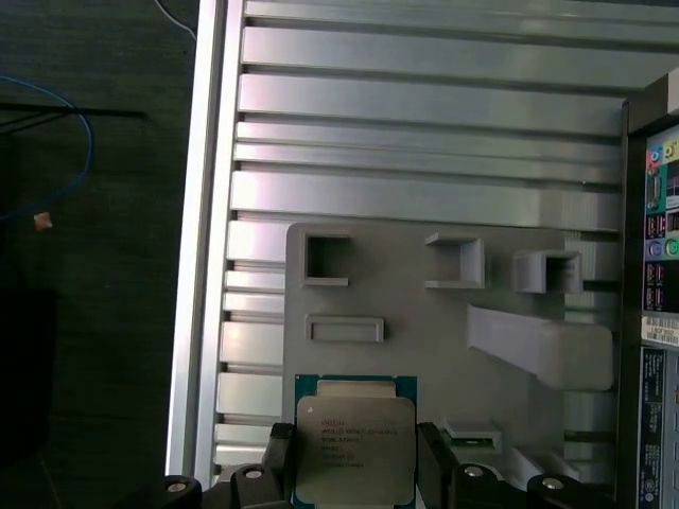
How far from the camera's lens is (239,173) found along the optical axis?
1.095 ft

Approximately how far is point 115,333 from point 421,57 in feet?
3.754

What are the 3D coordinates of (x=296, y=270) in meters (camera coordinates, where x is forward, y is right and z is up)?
(0.323, -0.034, -0.008)

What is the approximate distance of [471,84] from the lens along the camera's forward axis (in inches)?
13.40

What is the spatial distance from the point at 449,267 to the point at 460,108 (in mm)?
129

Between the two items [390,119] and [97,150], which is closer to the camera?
[390,119]

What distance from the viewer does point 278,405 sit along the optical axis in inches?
12.82

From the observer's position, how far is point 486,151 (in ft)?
1.103

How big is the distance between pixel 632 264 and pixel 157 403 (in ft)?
3.878

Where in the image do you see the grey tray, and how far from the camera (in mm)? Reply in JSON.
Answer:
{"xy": [403, 279], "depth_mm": 325}

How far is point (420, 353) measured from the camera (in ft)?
1.059

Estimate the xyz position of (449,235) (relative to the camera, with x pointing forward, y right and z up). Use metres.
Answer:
(0.289, 0.075, 0.016)

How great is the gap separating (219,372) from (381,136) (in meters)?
0.228

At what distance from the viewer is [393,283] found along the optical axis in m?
0.325

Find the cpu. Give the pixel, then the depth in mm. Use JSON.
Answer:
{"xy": [357, 419], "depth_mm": 141}

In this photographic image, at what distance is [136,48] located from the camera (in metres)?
1.204

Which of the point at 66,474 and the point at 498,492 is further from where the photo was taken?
the point at 66,474

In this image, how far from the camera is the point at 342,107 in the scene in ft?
1.103

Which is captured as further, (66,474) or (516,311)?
(66,474)
